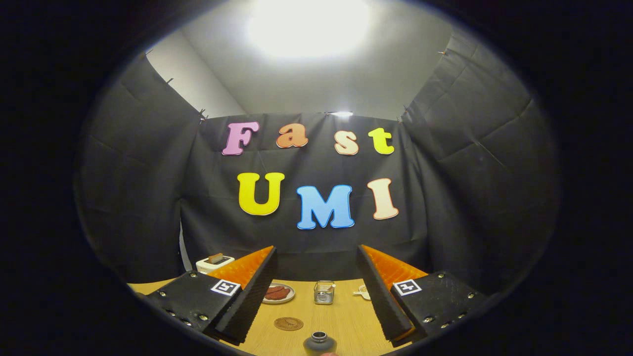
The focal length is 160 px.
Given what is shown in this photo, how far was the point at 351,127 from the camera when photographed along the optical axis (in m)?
1.14

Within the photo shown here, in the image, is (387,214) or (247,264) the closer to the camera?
(247,264)

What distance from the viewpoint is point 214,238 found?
83.4 cm

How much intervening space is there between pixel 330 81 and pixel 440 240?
2596 mm

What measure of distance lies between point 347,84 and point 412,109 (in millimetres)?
1531

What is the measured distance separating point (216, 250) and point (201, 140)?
1047mm

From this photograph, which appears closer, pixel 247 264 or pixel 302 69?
pixel 247 264

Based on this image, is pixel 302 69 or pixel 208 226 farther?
pixel 302 69

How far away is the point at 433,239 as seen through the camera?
0.68 metres

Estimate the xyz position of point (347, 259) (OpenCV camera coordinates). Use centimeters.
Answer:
(14.8, 46.7, 78.9)

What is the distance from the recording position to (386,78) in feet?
5.73

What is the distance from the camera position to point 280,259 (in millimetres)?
814

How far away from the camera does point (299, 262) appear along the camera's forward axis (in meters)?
0.81

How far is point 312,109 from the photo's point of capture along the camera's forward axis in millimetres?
2661

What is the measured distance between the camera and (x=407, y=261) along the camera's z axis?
718 mm

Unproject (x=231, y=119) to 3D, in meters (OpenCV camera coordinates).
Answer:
(-0.813, -0.680, 1.195)

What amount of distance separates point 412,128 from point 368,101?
65.99 inches

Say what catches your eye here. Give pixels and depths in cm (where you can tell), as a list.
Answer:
- wooden bench [341, 321]
- round coaster [289, 323]
- dark bottle [319, 342]
- small glass cup [324, 291]
- white toaster [208, 267]: 46.0 cm
